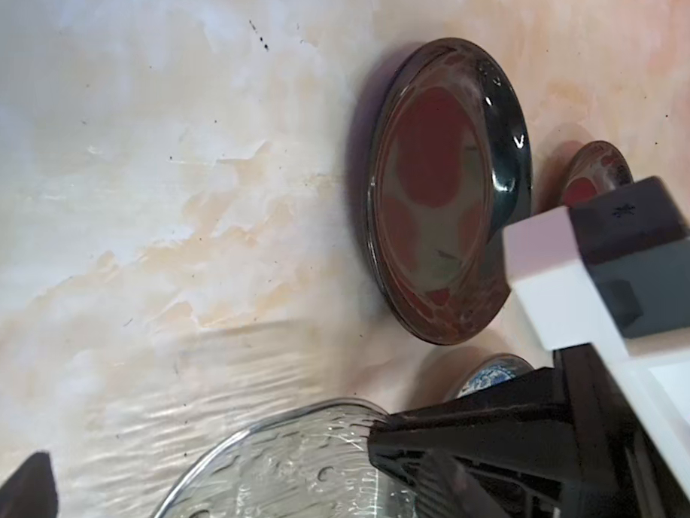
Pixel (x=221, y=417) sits 21 centimetres from the camera.
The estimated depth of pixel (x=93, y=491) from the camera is 17 centimetres.
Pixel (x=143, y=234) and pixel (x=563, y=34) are 35 centimetres apart.
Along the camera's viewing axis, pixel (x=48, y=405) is 16 centimetres out.
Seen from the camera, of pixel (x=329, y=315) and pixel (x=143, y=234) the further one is pixel (x=329, y=315).
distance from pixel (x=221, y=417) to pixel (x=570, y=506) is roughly 13 centimetres
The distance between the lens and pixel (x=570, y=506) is 20 centimetres.
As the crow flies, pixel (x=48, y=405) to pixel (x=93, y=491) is 4 centimetres.
